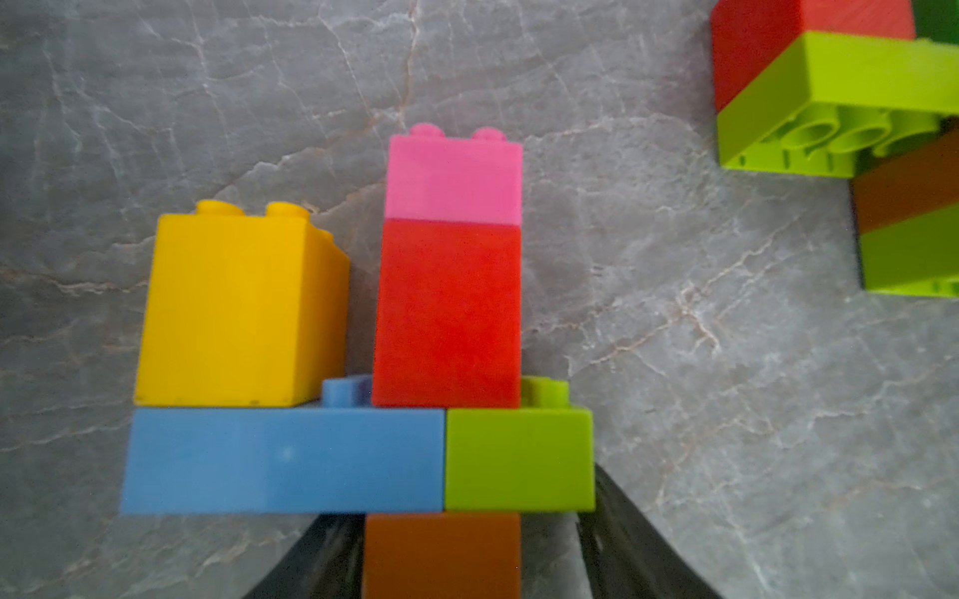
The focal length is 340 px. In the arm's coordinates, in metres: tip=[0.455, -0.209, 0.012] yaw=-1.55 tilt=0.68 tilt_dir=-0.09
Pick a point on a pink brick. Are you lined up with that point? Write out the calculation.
Pink brick: pixel (451, 179)
Spot straight below the gripper: (476, 491)
Error right in the image ~ -0.009 m
Error up in the image ~ 0.072 m
Image right, in the arm's axes = (cos(yaw), sin(yaw)) = (cos(-1.55), sin(-1.55)) = (0.021, -1.000)
Image up, in the arm's axes = (-sin(yaw), cos(yaw)) = (1.000, 0.021)
Move = error right * image right + error up * image up = -0.009 * (0.021, -1.000) + 0.072 * (1.000, 0.021) = (0.072, 0.011) m
Goal = tip + move = (0.455, -0.209) + (0.072, 0.011) = (0.527, -0.198) m
Length of the move = sqrt(0.072**2 + 0.011**2) = 0.073 m
Lined up (within 0.02 m)? 0.073 >= 0.02, so no
